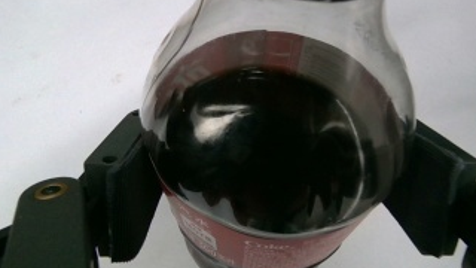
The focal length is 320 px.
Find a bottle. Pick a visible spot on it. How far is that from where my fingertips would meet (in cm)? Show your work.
Where the fingertips would meet: pixel (270, 145), depth: about 11.4 cm
Bottle: pixel (278, 119), depth: about 6.8 cm
Forward = object depth - fingertip depth = 6.8 - 11.4 = -4.6 cm
Right of the fingertips: about -0.2 cm
Down from the fingertips: about -0.8 cm
Total distance = sqrt(forward^2 + right^2 + down^2) = sqrt((-4.6)^2 + (-0.2)^2 + (-0.8)^2) = 4.7 cm
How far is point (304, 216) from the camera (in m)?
0.072
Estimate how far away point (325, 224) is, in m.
0.073
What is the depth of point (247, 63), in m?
0.068
